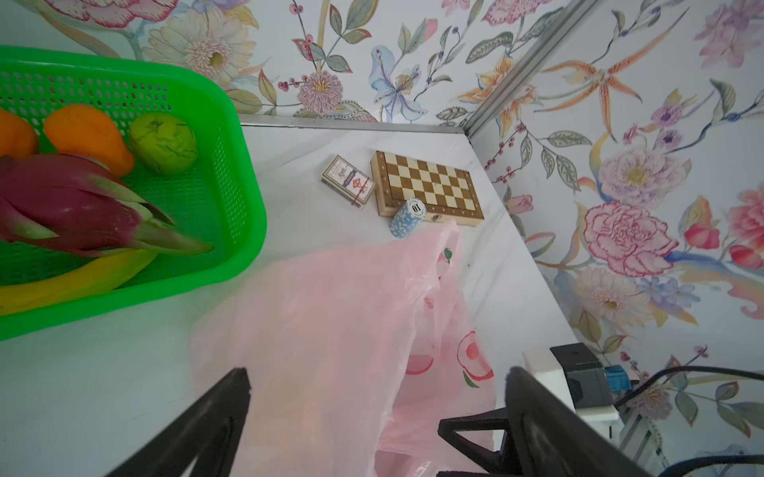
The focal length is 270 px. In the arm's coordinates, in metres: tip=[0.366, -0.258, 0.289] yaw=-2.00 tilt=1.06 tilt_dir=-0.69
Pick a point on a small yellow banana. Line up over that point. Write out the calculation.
Small yellow banana: pixel (110, 270)
Where the gripper would land: (276, 397)
Error right in the picture ≈ -0.183 m
Error up in the picture ≈ 0.103 m
Picture right, in the arm's axes = (cos(yaw), sin(yaw)) = (cos(-2.00), sin(-2.00)) = (-0.416, -0.909)
Picture up, in the arm's axes = (-sin(yaw), cos(yaw)) = (0.909, -0.416)
Move = error right * picture right + error up * picture up = -0.183 * (-0.416, -0.909) + 0.103 * (0.909, -0.416) = (0.170, 0.123) m
Target = tip + move = (0.366, -0.258) + (0.170, 0.123) = (0.536, -0.135) m
Length of the move = sqrt(0.170^2 + 0.123^2) = 0.210 m
Lined up before the move (within 0.02 m)? 0.210 >= 0.02, so no
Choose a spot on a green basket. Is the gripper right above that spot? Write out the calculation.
Green basket: pixel (211, 199)
Where the gripper would land: (276, 397)
Error right in the picture ≈ -0.127 m
Error up in the picture ≈ 0.223 m
Picture right, in the arm's axes = (cos(yaw), sin(yaw)) = (cos(-2.00), sin(-2.00)) = (-0.416, -0.909)
Picture up, in the arm's axes = (-sin(yaw), cos(yaw)) = (0.909, -0.416)
Move = error right * picture right + error up * picture up = -0.127 * (-0.416, -0.909) + 0.223 * (0.909, -0.416) = (0.256, 0.023) m
Target = tip + move = (0.366, -0.258) + (0.256, 0.023) = (0.622, -0.235) m
Length of the move = sqrt(0.256^2 + 0.023^2) = 0.257 m
Lined up (within 0.02 m)? 0.257 >= 0.02, so no
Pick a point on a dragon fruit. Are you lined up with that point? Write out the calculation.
Dragon fruit: pixel (70, 209)
Where the gripper would land: (276, 397)
Error right in the picture ≈ -0.209 m
Error up in the picture ≈ 0.134 m
Picture right, in the arm's axes = (cos(yaw), sin(yaw)) = (cos(-2.00), sin(-2.00)) = (-0.416, -0.909)
Picture up, in the arm's axes = (-sin(yaw), cos(yaw)) = (0.909, -0.416)
Move = error right * picture right + error up * picture up = -0.209 * (-0.416, -0.909) + 0.134 * (0.909, -0.416) = (0.209, 0.134) m
Target = tip + move = (0.366, -0.258) + (0.209, 0.134) = (0.575, -0.124) m
Length of the move = sqrt(0.209^2 + 0.134^2) = 0.248 m
Lined up (within 0.02 m)? 0.248 >= 0.02, so no
